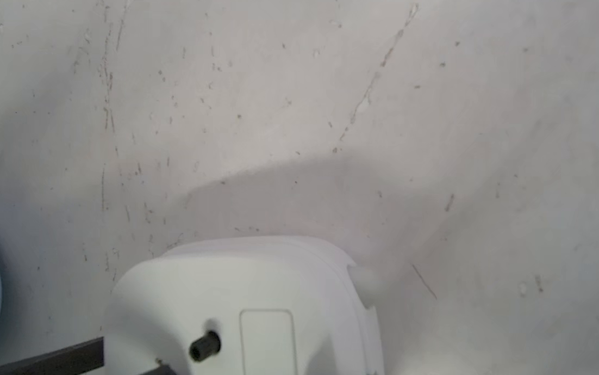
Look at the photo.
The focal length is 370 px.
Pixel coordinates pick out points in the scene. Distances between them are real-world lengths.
Input: How far is pixel (273, 179) located from pixel (502, 284)? Round it. Write numbers in words.
Output: nine centimetres
Input: For this image, determine the depth of pixel (87, 292). Round it. Write numbers in words.
Output: nineteen centimetres
Input: Checking: how far is pixel (168, 86) from pixel (87, 292)? Round it. Write numbers in words.
Output: eleven centimetres
